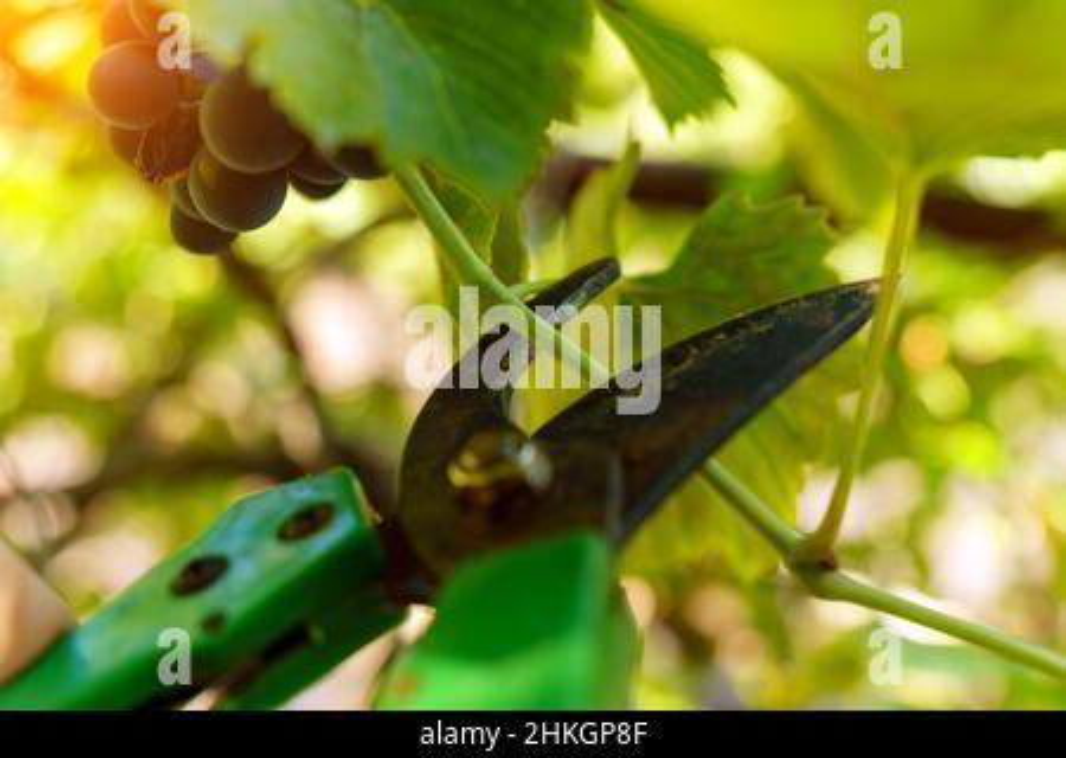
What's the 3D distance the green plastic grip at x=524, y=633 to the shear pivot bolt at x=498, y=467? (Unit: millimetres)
The straight-line distance between the green plastic grip at x=524, y=633 and the shear pivot bolt at x=498, y=467 is 34 millimetres.
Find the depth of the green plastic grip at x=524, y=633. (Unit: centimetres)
From where the picture was taken, the green plastic grip at x=524, y=633 is about 28.5 centimetres away.
